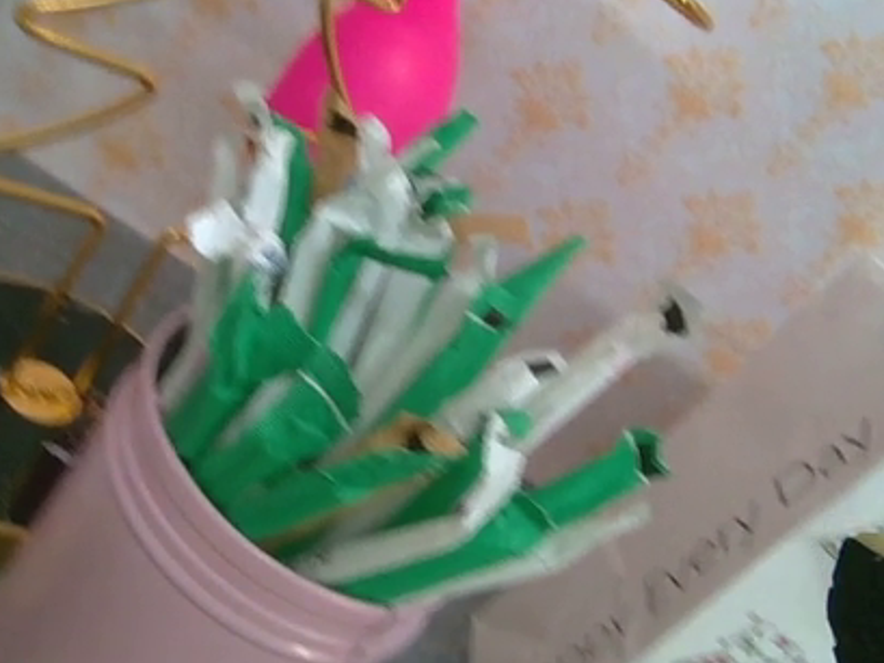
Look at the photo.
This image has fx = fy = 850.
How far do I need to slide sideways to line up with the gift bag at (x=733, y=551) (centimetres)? Looks like 11.7 centimetres right.
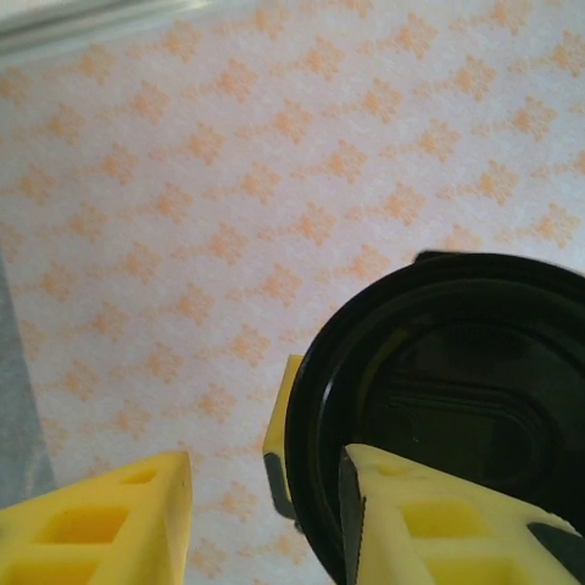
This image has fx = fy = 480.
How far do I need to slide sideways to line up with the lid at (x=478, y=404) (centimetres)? Looks like 5.0 centimetres right.
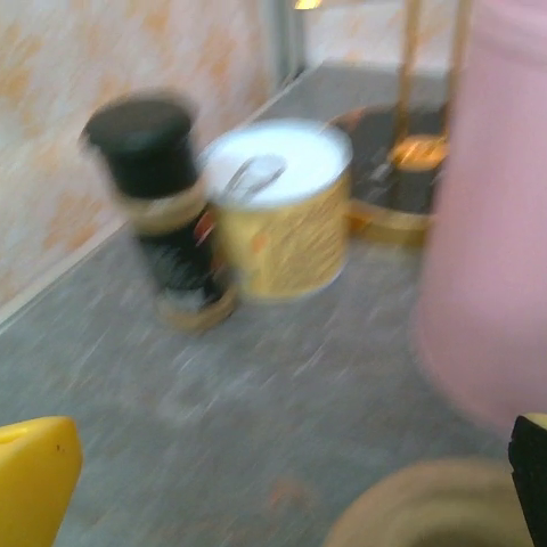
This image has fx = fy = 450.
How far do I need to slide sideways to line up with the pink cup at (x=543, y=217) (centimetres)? Looks like 6.7 centimetres right.
